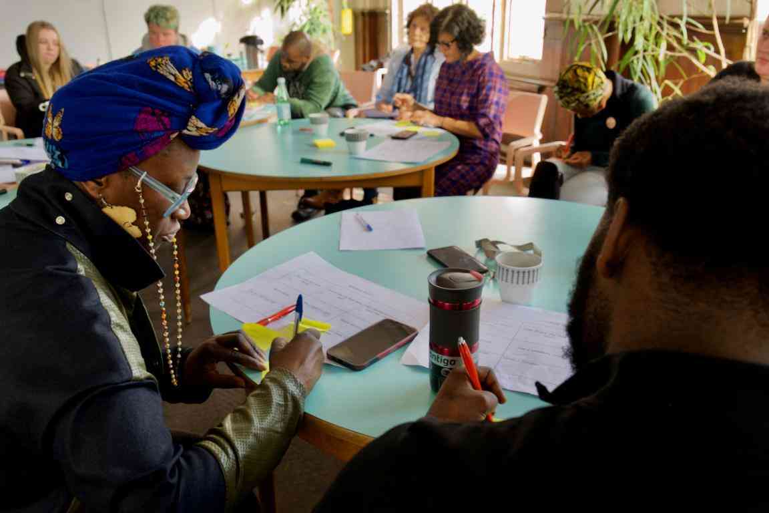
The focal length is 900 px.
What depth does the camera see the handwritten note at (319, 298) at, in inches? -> Roughly 56.1 inches
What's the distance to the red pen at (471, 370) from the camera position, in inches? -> Roughly 42.8 inches
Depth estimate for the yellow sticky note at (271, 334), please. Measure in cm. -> Roughly 132.4 centimeters
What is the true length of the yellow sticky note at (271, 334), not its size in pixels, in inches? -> Roughly 4.7 inches
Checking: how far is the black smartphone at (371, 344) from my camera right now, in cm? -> Roughly 128.7 centimeters
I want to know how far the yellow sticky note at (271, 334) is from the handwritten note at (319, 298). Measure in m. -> Roughly 0.129 meters
